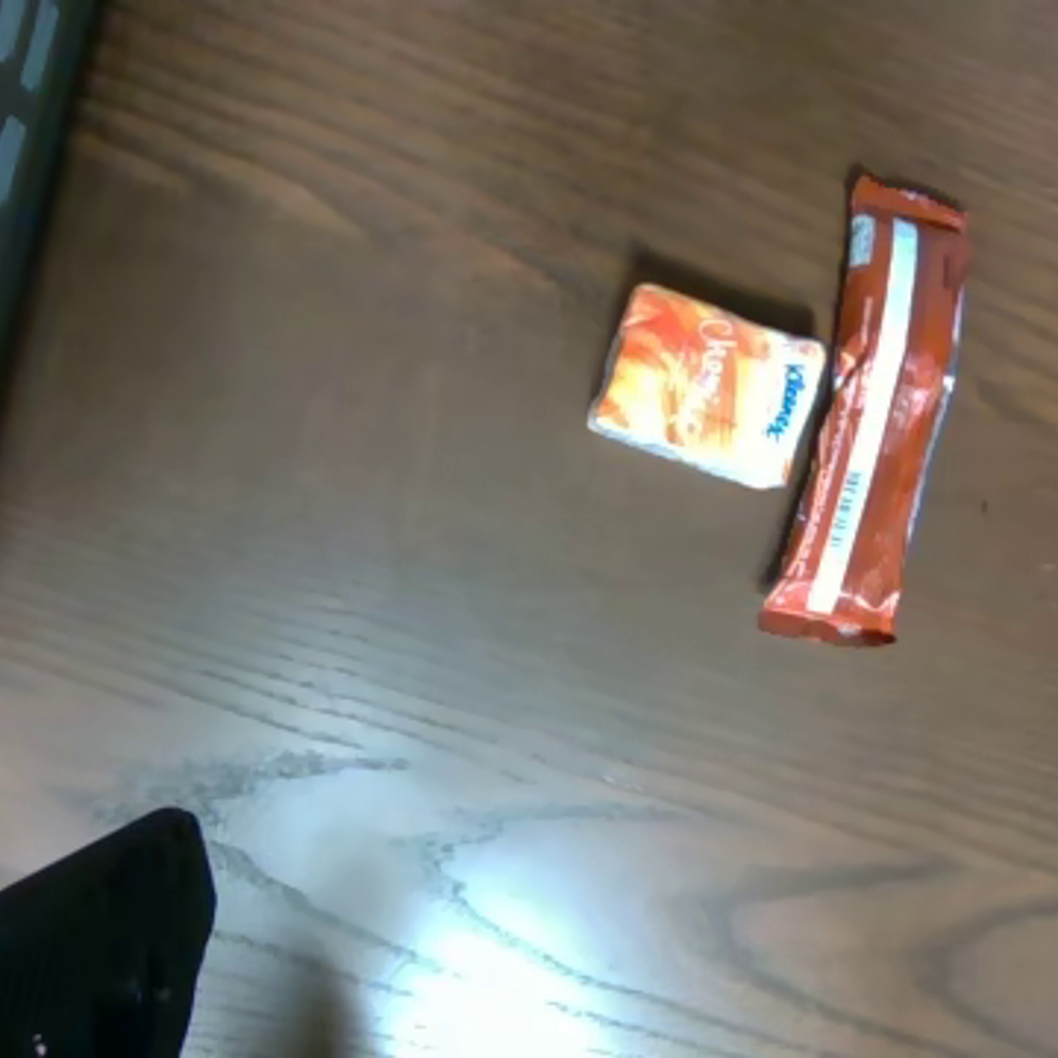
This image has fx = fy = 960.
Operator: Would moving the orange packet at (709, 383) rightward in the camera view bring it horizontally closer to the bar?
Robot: yes
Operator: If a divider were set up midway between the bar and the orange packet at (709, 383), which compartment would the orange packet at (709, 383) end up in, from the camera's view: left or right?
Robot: left
